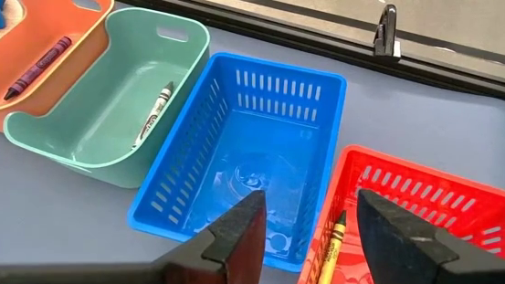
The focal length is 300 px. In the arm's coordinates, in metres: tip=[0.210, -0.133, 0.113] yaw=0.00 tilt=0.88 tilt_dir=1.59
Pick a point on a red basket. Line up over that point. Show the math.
Red basket: pixel (470, 205)
Where the gripper would land: (308, 247)
Error right in the image ≈ 0.111 m
Error up in the image ≈ 0.032 m
Image right, in the arm's axes = (cos(yaw), sin(yaw)) = (cos(0.00), sin(0.00)) = (1.000, 0.000)
Image up, in the arm's axes = (-sin(yaw), cos(yaw)) = (0.000, 1.000)
Move = error right × image right + error up × image up = 0.111 × (1.000, 0.000) + 0.032 × (0.000, 1.000) = (0.111, 0.032) m
Target = tip + move = (0.210, -0.133) + (0.111, 0.032) = (0.321, -0.101) m
Distance to move = √(0.111² + 0.032²) = 0.116 m
Already lined up (within 0.02 m)? 0.116 ≥ 0.02, so no
